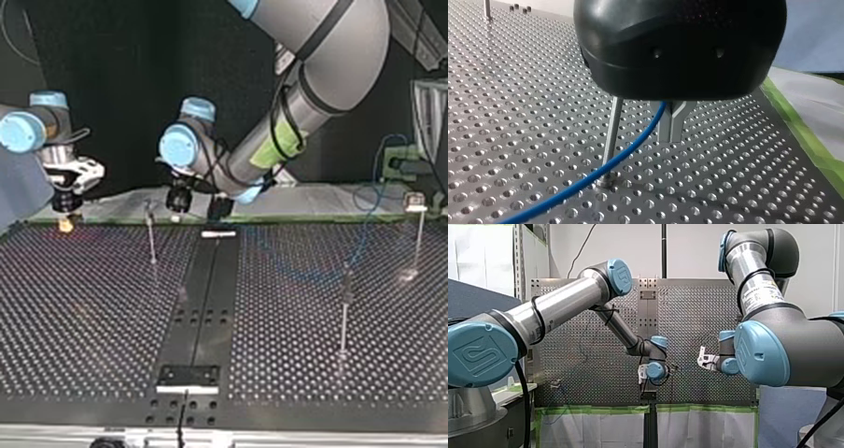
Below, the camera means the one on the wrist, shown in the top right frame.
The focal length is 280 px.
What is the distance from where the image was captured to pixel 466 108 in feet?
0.987

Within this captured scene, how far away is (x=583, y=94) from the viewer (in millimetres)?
381

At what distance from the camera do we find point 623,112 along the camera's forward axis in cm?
37.0

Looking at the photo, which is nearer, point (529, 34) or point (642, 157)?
point (642, 157)

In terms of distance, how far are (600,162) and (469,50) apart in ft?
1.016

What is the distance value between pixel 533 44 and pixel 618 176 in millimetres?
351

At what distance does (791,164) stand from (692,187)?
15.5 centimetres

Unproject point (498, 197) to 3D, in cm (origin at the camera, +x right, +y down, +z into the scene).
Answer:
(-11.3, 5.8, 21.4)

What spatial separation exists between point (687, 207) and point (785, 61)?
2.353 ft

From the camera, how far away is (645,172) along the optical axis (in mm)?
277

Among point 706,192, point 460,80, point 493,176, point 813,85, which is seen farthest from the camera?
point 813,85

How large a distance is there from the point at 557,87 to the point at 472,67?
0.115 meters

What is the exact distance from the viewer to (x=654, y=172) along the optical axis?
0.909 ft

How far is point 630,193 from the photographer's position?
0.808 feet

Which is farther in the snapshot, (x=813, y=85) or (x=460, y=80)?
(x=813, y=85)

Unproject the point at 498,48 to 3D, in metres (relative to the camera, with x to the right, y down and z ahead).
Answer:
(-0.238, -0.113, 0.449)

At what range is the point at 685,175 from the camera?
284mm

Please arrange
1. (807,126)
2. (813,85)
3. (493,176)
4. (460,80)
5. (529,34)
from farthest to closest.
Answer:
(813,85)
(529,34)
(807,126)
(460,80)
(493,176)

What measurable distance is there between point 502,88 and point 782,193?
342 millimetres

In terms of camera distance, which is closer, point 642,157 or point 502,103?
point 642,157

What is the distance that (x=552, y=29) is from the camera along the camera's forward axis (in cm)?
59.8

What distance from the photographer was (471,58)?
402mm

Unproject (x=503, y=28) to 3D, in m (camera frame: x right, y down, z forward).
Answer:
(-0.275, -0.174, 0.537)
